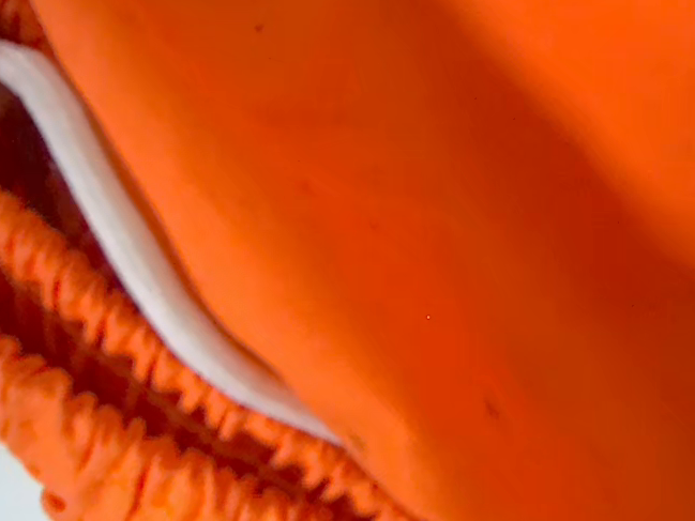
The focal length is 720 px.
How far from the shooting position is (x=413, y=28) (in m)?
0.093

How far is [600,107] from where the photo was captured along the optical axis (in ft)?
0.276

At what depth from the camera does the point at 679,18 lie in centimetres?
7.9

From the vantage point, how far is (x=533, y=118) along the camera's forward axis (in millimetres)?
87

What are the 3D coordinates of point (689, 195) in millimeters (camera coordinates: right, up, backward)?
(39, 7, -80)

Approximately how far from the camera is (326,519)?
78 millimetres

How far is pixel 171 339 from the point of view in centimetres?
8.6

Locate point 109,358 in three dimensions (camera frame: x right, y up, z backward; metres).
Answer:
(-0.029, -0.011, -0.091)

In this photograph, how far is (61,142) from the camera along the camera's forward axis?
0.305ft

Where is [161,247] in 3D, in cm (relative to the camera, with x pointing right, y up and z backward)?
(-2.2, 0.2, -8.9)

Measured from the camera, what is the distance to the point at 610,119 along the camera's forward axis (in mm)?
84

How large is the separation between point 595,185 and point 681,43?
1.8cm

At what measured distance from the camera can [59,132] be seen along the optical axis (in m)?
0.093
